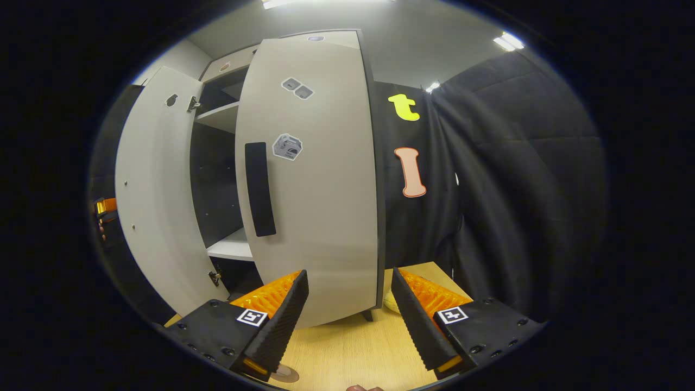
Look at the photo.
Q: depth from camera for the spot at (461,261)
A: ~80.9 centimetres
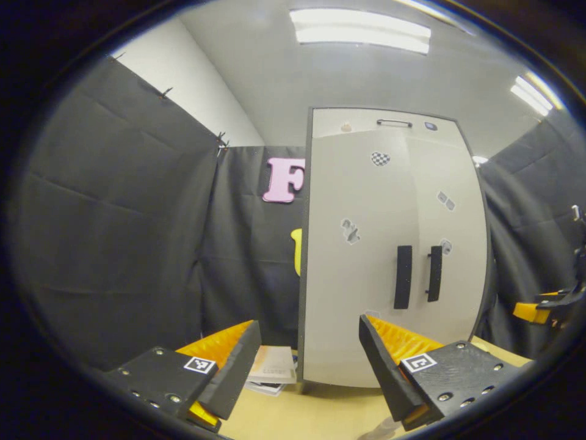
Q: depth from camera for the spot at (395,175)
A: ~45.2 centimetres
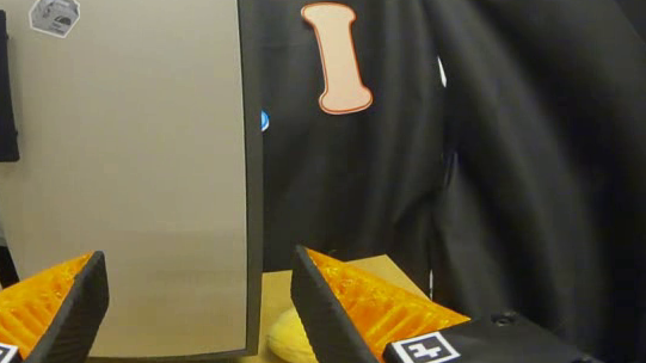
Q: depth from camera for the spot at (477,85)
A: ~90.9 centimetres
